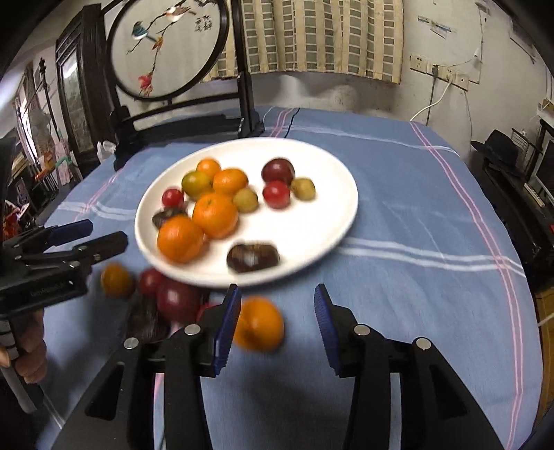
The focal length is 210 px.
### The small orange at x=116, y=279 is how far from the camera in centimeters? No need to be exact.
That's 16 cm.

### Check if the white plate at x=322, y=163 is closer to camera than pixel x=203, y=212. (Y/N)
N

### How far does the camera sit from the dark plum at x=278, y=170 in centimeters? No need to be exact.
Somewhere near 23 cm.

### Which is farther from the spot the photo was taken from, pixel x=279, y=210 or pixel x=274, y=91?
Pixel x=274, y=91, it's more distant.

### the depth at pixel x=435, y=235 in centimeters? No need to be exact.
About 19 cm.

